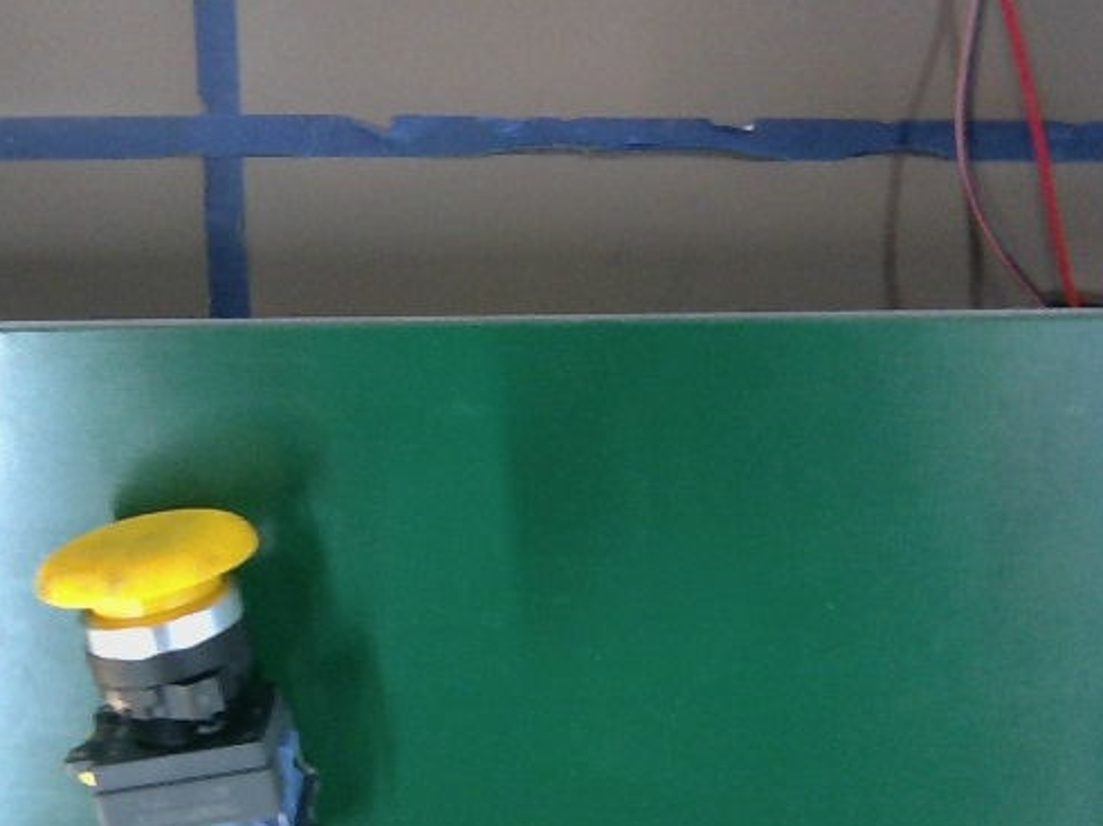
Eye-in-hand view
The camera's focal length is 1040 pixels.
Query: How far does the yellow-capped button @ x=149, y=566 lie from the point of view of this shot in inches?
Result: 7.4
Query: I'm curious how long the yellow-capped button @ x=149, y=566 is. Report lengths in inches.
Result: 1.6
